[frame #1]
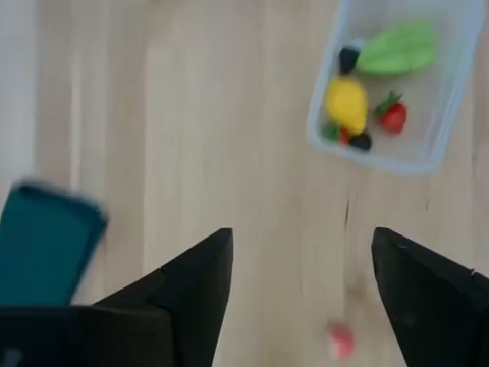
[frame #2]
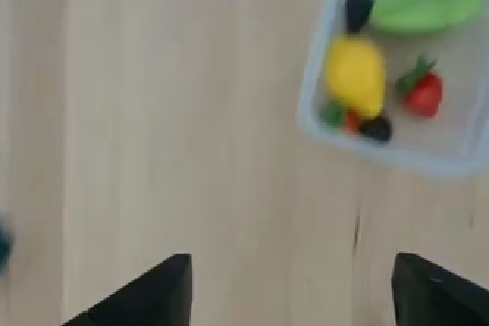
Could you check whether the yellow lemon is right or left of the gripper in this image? right
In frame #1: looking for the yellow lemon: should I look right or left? right
